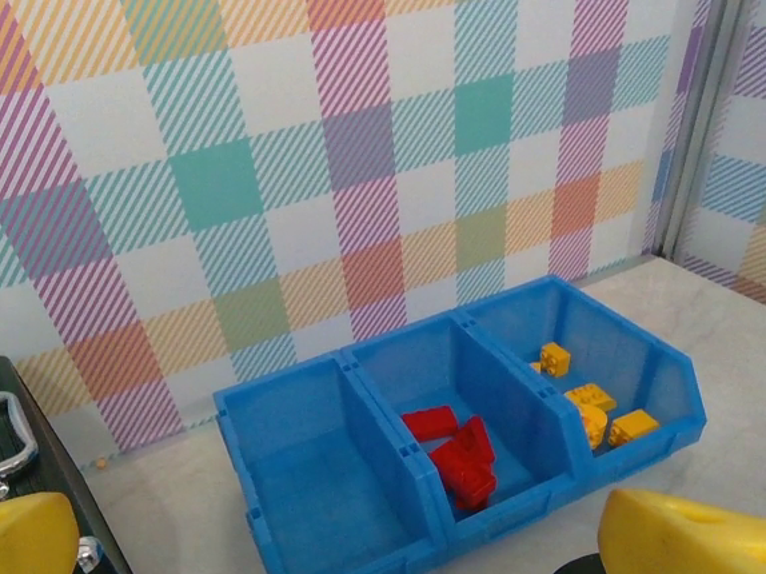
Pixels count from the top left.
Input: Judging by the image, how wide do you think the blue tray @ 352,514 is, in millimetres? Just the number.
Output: 251
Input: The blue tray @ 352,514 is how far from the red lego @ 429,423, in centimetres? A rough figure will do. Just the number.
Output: 14
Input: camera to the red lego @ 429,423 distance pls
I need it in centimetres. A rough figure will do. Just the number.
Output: 62
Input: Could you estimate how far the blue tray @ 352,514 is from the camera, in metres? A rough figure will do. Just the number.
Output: 0.56
